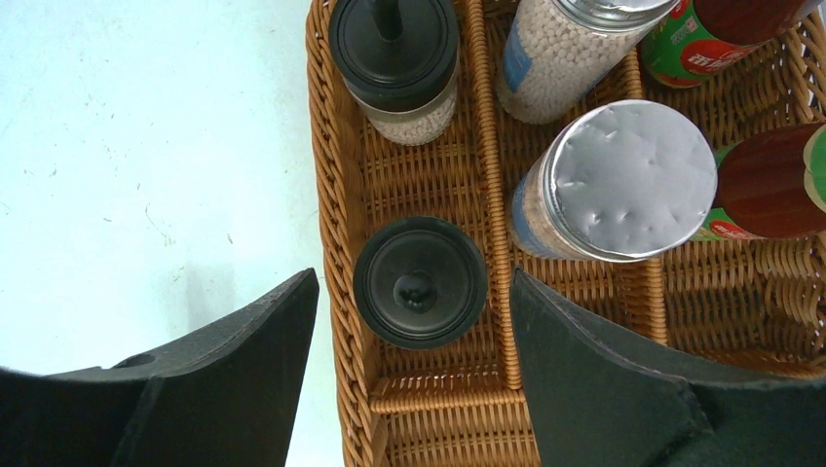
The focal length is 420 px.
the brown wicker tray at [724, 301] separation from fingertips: 0.250 m.
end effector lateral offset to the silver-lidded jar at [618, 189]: Right: 0.072 m.
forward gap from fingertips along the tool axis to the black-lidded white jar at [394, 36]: 0.109 m.
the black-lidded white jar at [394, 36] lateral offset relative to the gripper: Left: 0.008 m.
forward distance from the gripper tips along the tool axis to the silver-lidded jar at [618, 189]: 0.022 m.
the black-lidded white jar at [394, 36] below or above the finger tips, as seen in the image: Above.
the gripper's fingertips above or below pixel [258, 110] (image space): Below.
